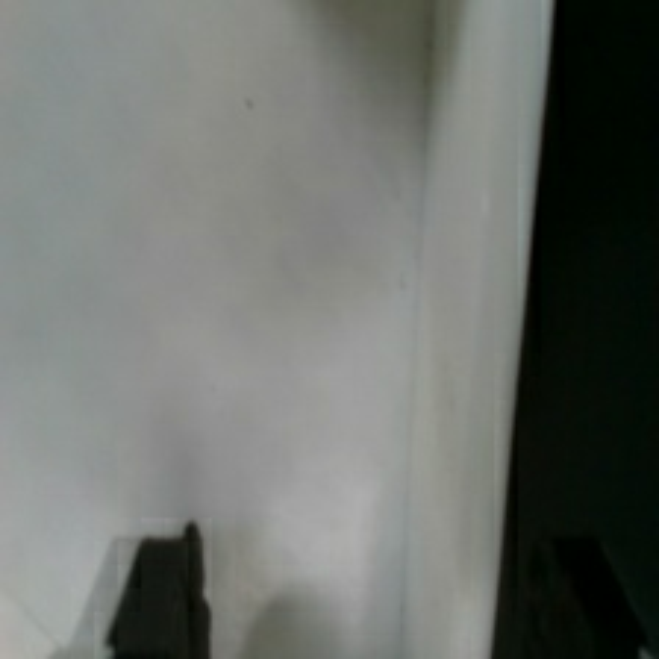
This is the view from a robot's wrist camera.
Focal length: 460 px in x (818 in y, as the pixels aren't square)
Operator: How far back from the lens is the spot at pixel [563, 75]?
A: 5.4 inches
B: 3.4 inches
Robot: B
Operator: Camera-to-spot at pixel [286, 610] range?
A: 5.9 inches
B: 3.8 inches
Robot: B
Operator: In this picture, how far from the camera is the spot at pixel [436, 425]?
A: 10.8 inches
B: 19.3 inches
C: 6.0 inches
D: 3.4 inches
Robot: D
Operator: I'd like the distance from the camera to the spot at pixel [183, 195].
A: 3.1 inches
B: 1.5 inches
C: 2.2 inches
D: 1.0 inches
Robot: A
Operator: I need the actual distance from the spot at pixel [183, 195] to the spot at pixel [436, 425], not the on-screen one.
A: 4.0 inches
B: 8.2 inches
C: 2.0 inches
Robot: C
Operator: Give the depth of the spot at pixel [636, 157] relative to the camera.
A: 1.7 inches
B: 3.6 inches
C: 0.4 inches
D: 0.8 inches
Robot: B
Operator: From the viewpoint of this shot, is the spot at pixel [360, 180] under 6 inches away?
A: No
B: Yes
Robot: B
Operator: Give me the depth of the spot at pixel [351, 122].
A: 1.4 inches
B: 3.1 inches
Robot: B
